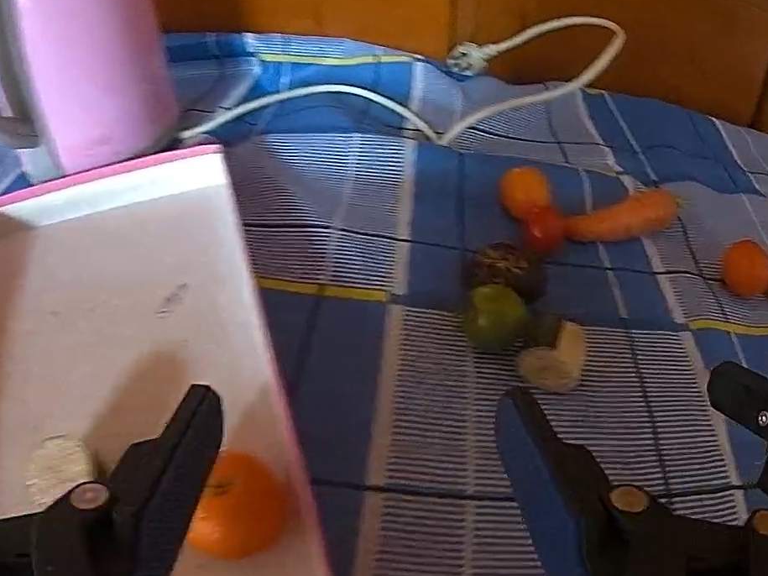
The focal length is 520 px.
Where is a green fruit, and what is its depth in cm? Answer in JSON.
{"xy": [494, 314], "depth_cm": 23.4}
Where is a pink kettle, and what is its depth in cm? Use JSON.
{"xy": [75, 52], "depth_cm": 28.9}
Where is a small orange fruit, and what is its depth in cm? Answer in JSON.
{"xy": [242, 503], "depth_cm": 15.4}
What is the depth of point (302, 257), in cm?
29.2
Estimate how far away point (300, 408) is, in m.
0.218
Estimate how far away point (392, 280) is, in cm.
28.1
